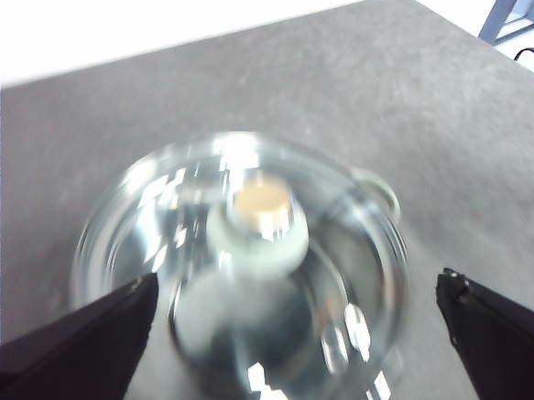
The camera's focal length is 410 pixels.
**For this frame, decide whether the end effector is aligned with the lid to within 5 cm.**
No

